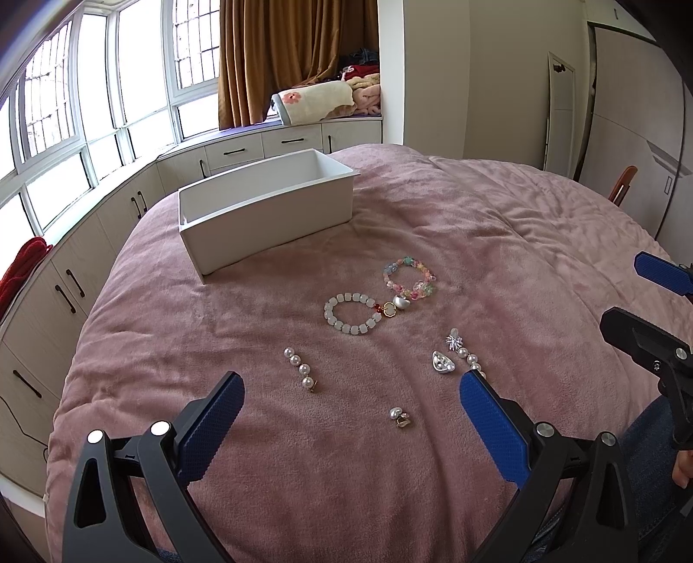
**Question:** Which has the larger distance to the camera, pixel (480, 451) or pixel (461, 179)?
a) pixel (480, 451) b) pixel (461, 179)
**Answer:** b) pixel (461, 179)

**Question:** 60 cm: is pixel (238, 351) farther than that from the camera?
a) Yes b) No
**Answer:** b) No

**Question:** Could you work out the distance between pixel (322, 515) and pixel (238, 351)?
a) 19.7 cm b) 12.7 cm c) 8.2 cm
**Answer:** a) 19.7 cm

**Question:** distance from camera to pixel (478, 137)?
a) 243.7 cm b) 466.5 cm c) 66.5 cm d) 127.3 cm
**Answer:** d) 127.3 cm

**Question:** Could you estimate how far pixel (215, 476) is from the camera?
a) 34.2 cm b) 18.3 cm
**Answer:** b) 18.3 cm

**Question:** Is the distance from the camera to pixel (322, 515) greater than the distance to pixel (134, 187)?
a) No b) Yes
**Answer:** a) No

